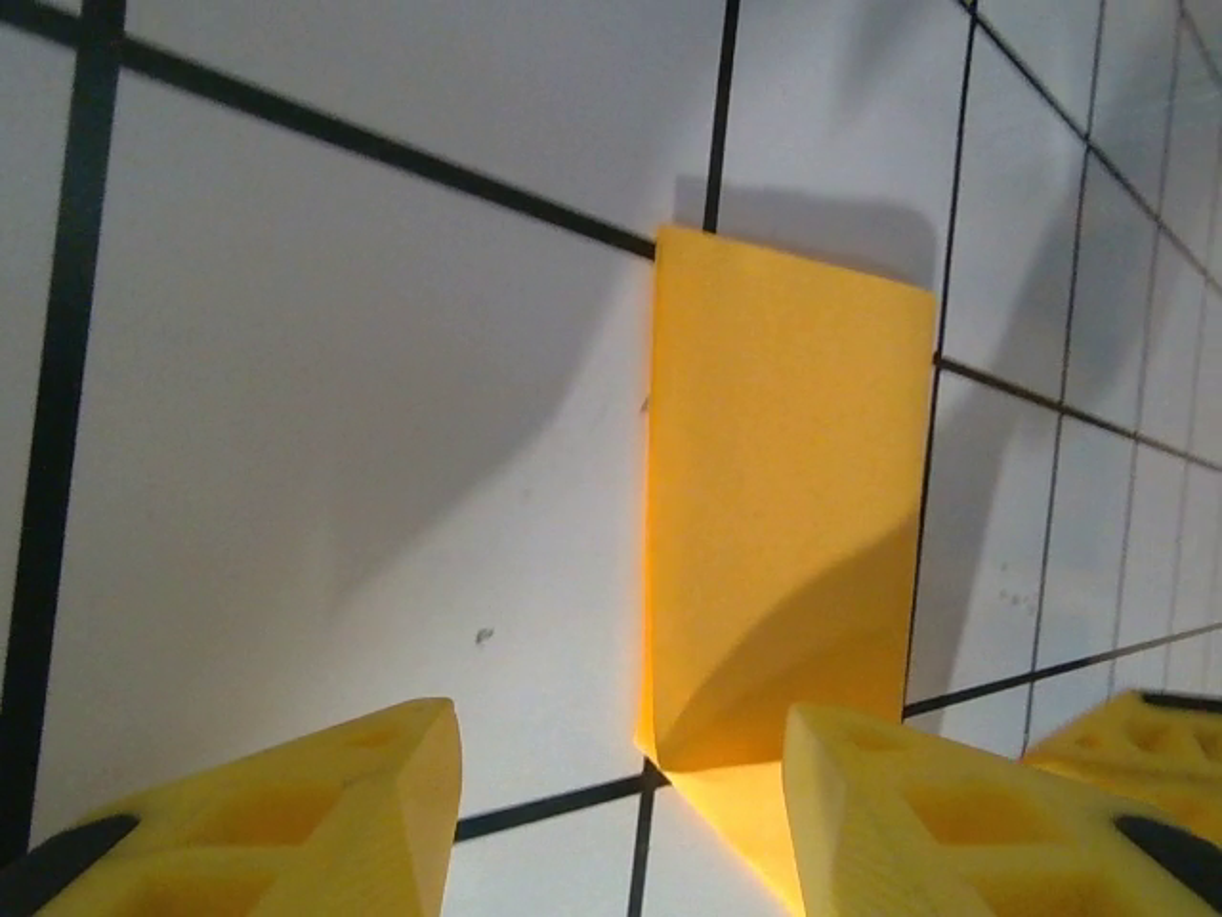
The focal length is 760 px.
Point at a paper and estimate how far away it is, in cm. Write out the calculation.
Pixel: (791, 362)
Endpoints: (756, 869), (797, 259)
Span in pixels = √((797 - 756)² + (869 - 259)²) = 611 px
Real span ≈ 13.3 cm
Depth = focal length × real span / span in pixels = 760 × 13.3 / 611 = 16.5 cm
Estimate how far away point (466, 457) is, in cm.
11.6
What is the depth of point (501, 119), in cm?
11.5
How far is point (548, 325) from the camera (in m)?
0.124
